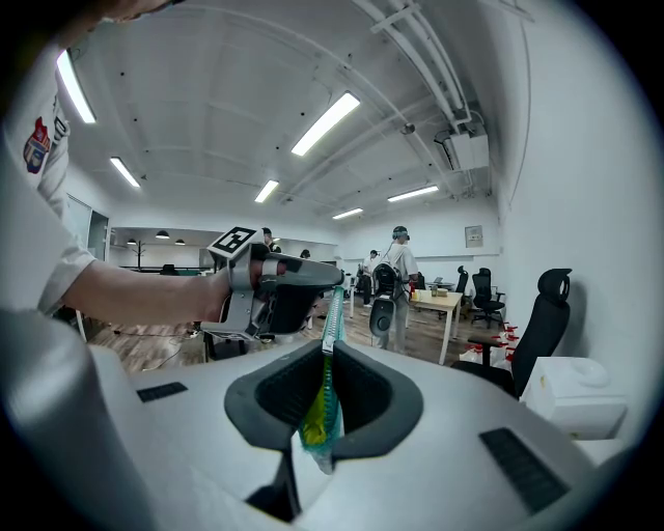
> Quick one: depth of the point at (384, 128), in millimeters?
2117mm
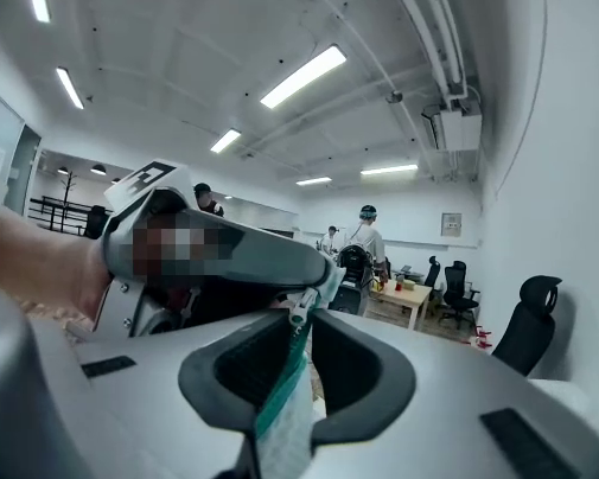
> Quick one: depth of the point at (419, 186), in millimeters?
3982mm
